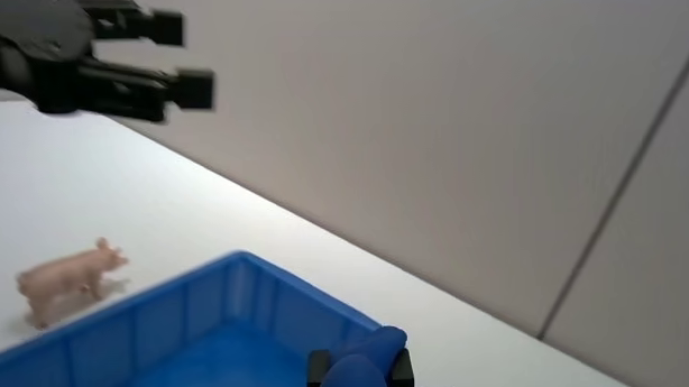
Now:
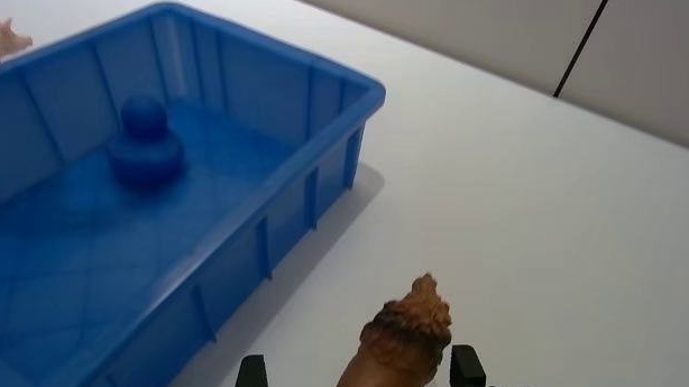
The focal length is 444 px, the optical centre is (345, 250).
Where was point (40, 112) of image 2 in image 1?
[135, 334]
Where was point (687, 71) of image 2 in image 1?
[642, 336]
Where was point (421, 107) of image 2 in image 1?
[427, 340]
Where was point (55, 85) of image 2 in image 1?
[152, 315]
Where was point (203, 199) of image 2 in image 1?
out of view
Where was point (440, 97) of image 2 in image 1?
[443, 332]
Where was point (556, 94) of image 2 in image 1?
[539, 337]
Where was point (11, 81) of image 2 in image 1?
[126, 314]
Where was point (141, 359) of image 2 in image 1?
out of view
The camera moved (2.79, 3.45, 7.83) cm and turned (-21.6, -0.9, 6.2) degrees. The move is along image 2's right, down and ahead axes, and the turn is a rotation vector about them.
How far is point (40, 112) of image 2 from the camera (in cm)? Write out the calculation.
Match in image 1: (135, 334)
Lens distortion: small
Without the rotation = (135, 334) rotated by (21.6, 0.9, -6.2) degrees = (146, 187)
Parallax in x = 146 - 40 = 106 px
Pixels from centre = 146 - 345 = -199 px
Depth = (focal length * move right - pixels from centre * move ahead) / parallax = (444 * 2.79 - (-199) * 7.83) / 106 = (1238.76 - (-1558.17)) / 106 = 2796.93 / 106 = 26.4 cm
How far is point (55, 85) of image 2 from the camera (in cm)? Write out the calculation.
Match in image 1: (152, 315)
Lens distortion: small
Without the rotation = (152, 315) rotated by (21.6, 0.9, -6.2) degrees = (158, 166)
Parallax in x = 158 - 55 = 103 px
Pixels from centre = 158 - 345 = -187 px
Depth = (focal length * move right - pixels from centre * move ahead) / parallax = (444 * 2.79 - (-187) * 7.83) / 103 = (1238.76 - (-1464.21)) / 103 = 2702.97 / 103 = 26.2 cm
